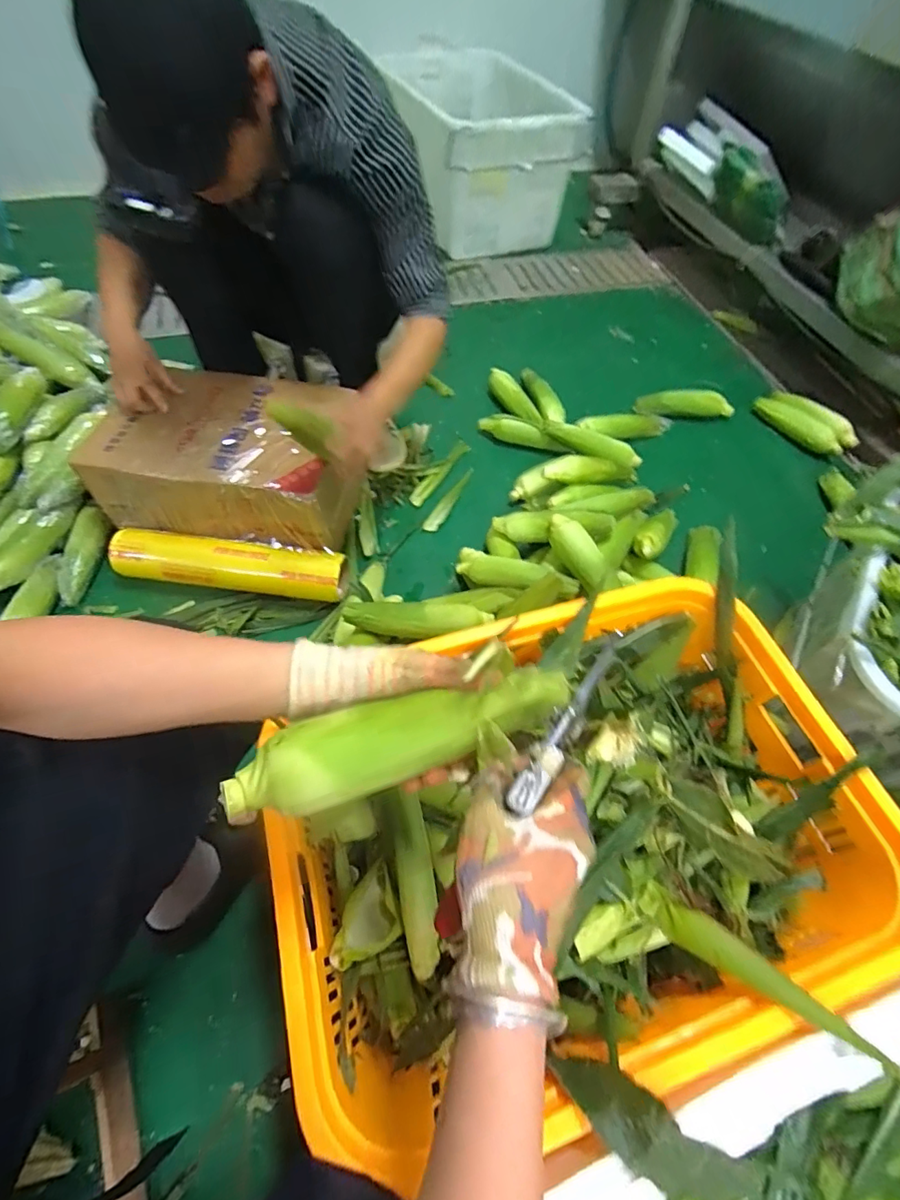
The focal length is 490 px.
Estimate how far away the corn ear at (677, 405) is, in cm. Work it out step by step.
Opposite edges: (633, 407), (733, 407)
Actual span ≈ 25.9 cm
Apparent span = 733 - 633 = 100 px
Distance = focal length × actual span / apparent span = 490 × 25.9 / 100 = 126.9 cm
